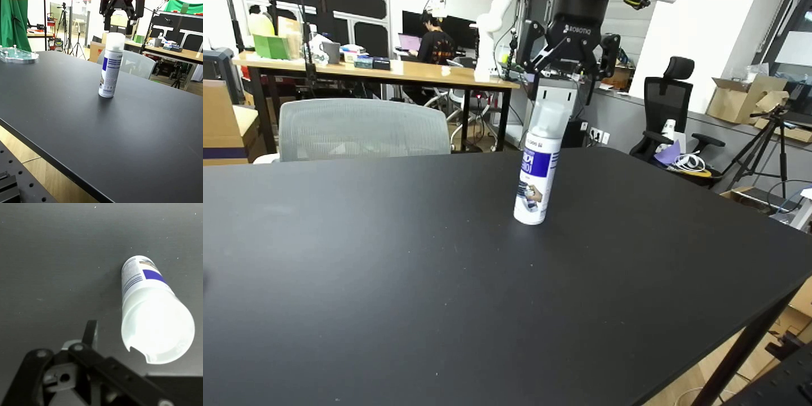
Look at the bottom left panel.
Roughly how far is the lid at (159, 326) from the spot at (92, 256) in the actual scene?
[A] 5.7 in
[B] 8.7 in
B

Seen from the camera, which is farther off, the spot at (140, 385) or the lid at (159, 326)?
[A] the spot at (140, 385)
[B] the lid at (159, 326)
B

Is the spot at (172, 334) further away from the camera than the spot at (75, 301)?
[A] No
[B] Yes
A

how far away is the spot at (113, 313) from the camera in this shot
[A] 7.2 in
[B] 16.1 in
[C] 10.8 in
B

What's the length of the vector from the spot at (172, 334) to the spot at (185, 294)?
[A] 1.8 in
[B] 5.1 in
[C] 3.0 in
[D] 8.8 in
D

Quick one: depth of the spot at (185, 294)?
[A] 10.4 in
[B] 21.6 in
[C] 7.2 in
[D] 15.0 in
D

